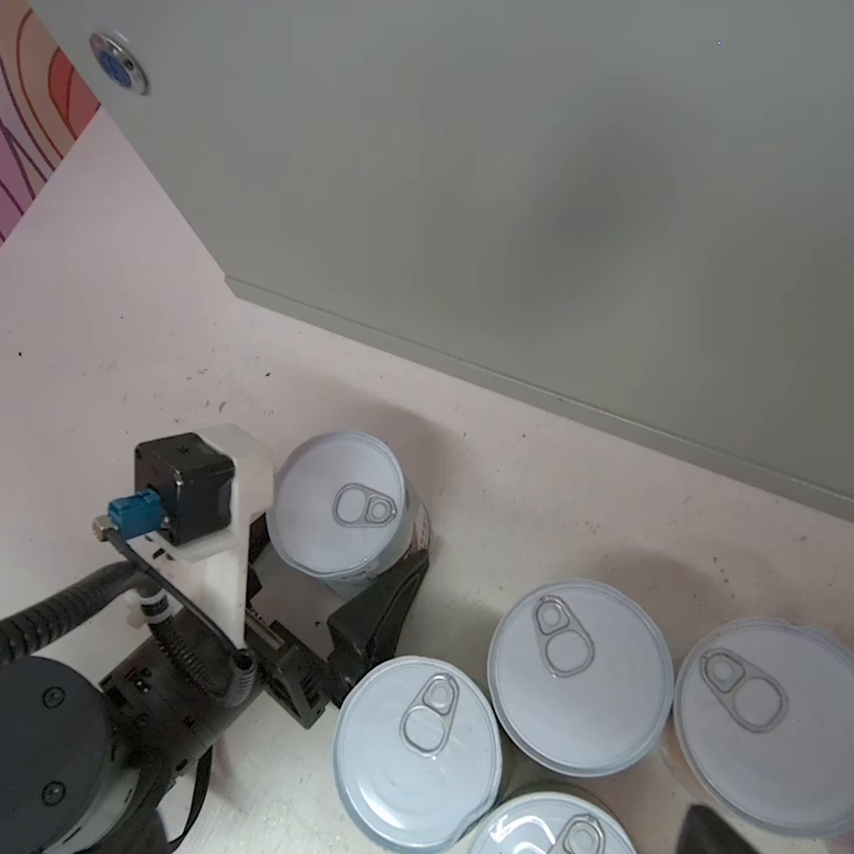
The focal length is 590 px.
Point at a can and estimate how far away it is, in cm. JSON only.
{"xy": [578, 654], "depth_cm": 24.9}
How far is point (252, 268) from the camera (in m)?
0.391
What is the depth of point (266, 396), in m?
0.407
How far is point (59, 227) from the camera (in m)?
0.519
